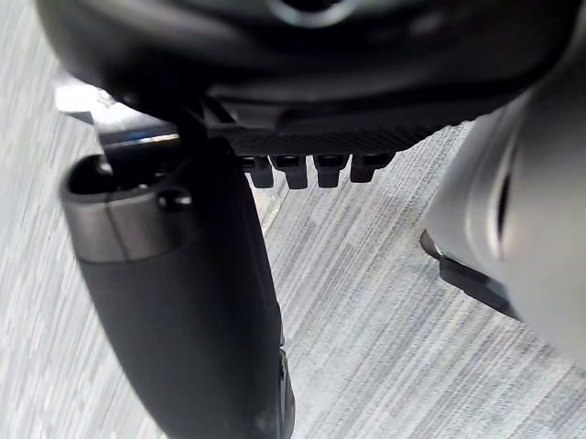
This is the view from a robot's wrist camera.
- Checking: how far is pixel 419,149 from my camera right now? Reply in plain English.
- The distance between the lens and pixel 419,149 is 0.525 m.
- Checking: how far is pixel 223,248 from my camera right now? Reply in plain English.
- The distance between the lens and pixel 223,248 is 0.052 m.
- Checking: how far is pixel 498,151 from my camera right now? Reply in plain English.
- The distance between the lens and pixel 498,151 is 0.139 m.
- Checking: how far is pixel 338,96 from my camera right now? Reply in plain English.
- The distance between the lens and pixel 338,96 is 0.055 m.
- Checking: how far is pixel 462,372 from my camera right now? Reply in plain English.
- The distance between the lens and pixel 462,372 is 0.480 m.
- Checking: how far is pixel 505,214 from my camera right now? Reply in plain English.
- The distance between the lens and pixel 505,214 is 0.138 m.
